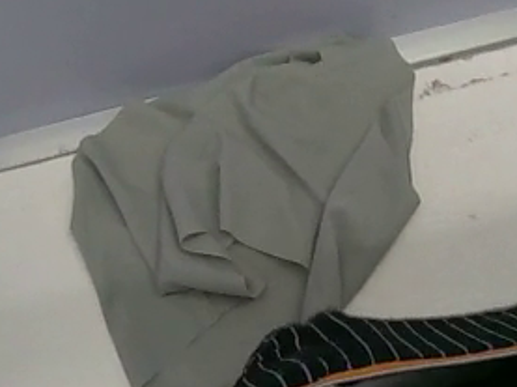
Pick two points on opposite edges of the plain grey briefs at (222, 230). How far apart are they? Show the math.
Real span: about 18.5 cm
Edge pixels: (93, 282), (409, 157)
Span in pixels = sqrt((409 - 93)^2 + (282 - 157)^2) = 340 px
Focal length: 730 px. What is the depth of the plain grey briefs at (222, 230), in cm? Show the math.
Depth = focal length * real span / span in pixels = 730 * 18.5 / 340 = 39.7 cm
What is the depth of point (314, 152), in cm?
40.1
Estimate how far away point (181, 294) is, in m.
0.385
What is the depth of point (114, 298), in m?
0.381
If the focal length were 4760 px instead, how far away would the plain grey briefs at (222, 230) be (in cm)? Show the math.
Depth = focal length * real span / span in pixels = 4760 * 18.5 / 340 = 259.0 cm
